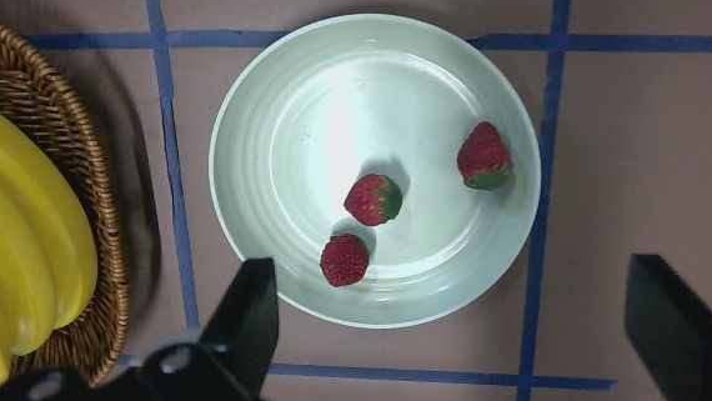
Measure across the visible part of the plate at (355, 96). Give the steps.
Actual size ~ 19.4 cm
Endpoints: (260, 54), (490, 285)
Size in the image = sqrt((490 - 260)**2 + (285 - 54)**2) = 326 px
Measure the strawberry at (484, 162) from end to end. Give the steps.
Actual size ~ 3.4 cm
Endpoints: (470, 133), (496, 187)
Size in the image = sqrt((496 - 470)**2 + (187 - 133)**2) = 60 px
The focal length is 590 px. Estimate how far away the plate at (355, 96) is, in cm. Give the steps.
Depth = focal length * actual size / size in the image = 590 * 19.4 / 326 = 35.1 cm
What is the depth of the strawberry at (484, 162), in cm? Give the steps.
Depth = focal length * actual size / size in the image = 590 * 3.4 / 60 = 33.4 cm
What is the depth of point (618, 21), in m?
0.329
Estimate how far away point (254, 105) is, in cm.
34.1
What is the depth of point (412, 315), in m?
0.371
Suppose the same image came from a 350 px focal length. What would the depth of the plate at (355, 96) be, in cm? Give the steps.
Depth = focal length * actual size / size in the image = 350 * 19.4 / 326 = 20.8 cm
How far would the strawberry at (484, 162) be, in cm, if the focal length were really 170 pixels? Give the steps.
Depth = focal length * actual size / size in the image = 170 * 3.4 / 60 = 9.6 cm
